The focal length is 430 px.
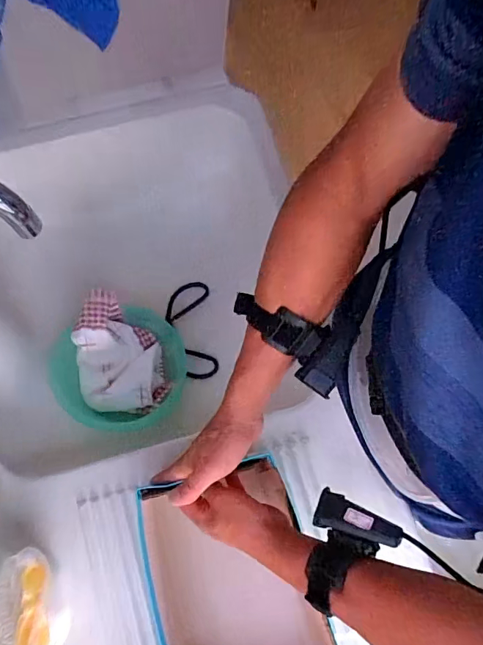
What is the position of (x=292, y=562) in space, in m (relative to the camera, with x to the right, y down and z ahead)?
(0.047, 0.230, 0.378)

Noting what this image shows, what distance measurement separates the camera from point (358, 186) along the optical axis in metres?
0.363

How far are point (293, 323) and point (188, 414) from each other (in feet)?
1.210

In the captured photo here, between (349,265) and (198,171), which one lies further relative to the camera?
(198,171)

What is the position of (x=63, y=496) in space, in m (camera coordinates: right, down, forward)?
(-0.258, 0.251, 0.544)

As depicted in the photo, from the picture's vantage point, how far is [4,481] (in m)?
0.523

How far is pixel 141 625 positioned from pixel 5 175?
703 mm

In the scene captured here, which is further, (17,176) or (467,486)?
(17,176)

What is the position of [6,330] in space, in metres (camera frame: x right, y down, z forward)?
(-0.383, 0.017, 0.649)

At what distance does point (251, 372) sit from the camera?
16.96 inches

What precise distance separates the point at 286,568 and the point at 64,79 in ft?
2.441

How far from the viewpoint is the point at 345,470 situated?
0.554m

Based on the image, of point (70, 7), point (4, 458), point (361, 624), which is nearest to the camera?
point (361, 624)

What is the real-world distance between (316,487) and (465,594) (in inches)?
9.74

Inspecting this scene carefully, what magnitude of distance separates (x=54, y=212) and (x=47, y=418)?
13.92 inches

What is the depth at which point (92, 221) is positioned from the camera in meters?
0.776

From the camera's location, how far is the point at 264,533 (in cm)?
40.4

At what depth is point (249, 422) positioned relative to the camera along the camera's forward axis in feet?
1.428

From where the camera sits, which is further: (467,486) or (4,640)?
(4,640)

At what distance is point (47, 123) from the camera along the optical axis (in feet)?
2.335

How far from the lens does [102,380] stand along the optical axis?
27.27 inches

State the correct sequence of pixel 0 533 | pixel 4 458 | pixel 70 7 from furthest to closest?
pixel 70 7 > pixel 4 458 > pixel 0 533

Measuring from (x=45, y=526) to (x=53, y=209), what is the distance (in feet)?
1.700
